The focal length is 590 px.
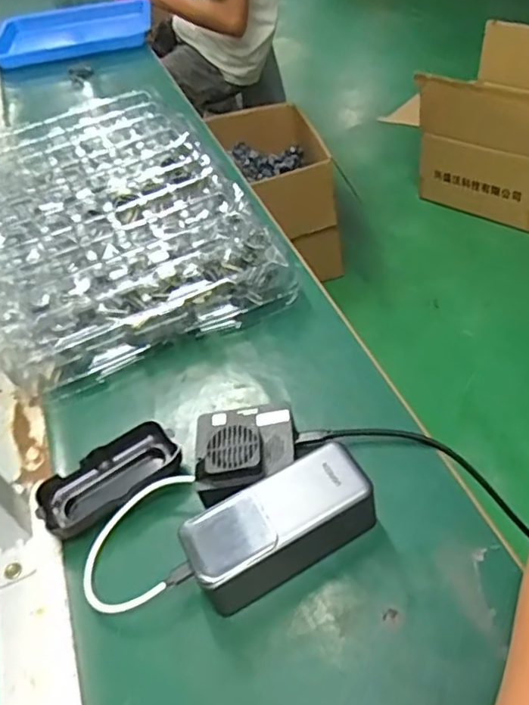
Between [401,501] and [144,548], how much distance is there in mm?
194

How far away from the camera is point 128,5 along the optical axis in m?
1.280

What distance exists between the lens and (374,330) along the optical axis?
161.9 centimetres

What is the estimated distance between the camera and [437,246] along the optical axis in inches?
68.27

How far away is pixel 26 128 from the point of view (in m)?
0.803

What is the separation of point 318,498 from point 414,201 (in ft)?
5.752

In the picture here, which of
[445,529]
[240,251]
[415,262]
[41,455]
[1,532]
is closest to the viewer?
[445,529]

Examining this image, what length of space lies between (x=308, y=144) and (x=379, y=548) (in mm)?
1491

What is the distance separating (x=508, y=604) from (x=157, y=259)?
1.438ft

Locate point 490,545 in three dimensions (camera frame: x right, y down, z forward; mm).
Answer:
(162, 138, 413)

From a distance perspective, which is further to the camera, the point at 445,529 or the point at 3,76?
the point at 3,76

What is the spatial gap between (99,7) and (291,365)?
111.7 cm

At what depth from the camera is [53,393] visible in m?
0.586

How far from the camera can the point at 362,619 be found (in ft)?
1.296

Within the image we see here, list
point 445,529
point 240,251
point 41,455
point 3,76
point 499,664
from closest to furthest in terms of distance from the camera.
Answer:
point 499,664
point 445,529
point 41,455
point 240,251
point 3,76

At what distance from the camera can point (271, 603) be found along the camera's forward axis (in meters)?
0.414

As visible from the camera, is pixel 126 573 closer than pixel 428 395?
Yes

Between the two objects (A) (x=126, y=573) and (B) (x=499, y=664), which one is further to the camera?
(A) (x=126, y=573)

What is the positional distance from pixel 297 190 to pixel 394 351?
50.2cm

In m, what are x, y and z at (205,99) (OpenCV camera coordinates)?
(-0.157, -0.696, 1.645)

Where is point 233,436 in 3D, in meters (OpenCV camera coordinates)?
(-0.022, 0.064, 0.464)

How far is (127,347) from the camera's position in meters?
0.587

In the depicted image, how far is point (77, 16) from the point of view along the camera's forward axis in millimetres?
1306
